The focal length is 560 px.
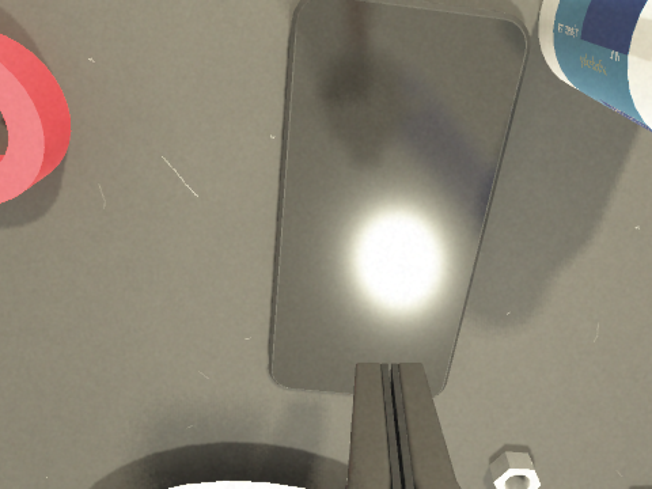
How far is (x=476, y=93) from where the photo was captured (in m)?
0.180

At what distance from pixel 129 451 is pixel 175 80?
0.579ft

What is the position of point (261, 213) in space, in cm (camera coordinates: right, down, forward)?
(-2.4, -1.1, 21.2)

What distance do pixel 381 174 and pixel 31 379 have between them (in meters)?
0.178

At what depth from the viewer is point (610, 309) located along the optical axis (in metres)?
0.225

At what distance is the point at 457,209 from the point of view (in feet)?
0.653

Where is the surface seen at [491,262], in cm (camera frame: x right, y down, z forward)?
(6.5, 0.7, 21.7)

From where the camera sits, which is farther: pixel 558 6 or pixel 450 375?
pixel 450 375

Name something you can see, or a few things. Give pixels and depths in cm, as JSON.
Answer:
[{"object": "phone", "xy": [386, 182], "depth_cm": 19.5}, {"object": "nut", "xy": [514, 466], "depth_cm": 25.4}]

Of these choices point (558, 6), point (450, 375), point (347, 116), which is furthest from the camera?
point (450, 375)

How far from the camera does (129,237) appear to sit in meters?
0.218

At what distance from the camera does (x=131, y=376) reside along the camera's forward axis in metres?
0.249

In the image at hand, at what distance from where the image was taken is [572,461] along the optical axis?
264 mm

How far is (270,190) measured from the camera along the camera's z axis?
207mm

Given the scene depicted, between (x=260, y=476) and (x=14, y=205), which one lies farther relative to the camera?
(x=260, y=476)

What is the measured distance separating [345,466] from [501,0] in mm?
212

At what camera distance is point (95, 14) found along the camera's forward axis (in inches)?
7.19

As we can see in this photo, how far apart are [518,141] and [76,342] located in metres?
0.195
